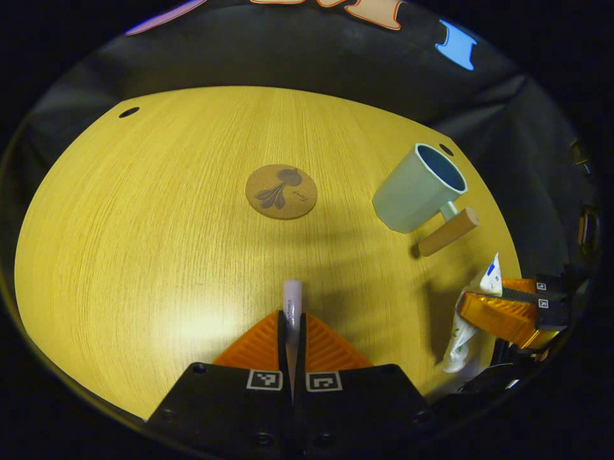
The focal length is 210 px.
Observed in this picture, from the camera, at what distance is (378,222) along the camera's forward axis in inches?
10.10

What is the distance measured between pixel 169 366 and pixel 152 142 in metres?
0.375

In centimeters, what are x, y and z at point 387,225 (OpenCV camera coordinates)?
(10.6, -0.7, 25.5)

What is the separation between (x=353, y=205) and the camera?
260 millimetres

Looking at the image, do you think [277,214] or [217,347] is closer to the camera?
[217,347]

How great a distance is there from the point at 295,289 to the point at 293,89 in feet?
1.866

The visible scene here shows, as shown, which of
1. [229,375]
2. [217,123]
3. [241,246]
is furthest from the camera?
[217,123]

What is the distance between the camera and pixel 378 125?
1.359 ft

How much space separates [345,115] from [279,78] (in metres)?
0.223

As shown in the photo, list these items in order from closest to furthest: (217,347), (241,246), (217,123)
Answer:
(217,347) → (241,246) → (217,123)

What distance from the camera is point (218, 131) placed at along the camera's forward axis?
28.3 centimetres

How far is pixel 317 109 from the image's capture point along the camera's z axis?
15.29 inches

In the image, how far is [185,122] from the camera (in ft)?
0.941

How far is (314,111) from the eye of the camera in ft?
1.245

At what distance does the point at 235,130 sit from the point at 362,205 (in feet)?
0.816

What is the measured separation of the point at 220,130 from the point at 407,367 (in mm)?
480

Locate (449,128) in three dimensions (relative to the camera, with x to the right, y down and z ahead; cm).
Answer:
(54.2, -42.9, 53.4)

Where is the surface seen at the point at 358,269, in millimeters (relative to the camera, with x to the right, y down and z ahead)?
(57, 49, 216)

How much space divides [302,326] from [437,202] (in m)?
0.186

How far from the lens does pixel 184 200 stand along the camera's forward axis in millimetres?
210

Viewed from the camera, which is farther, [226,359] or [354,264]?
[354,264]

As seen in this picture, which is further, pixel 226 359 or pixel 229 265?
pixel 229 265

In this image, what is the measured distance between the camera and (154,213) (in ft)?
0.639
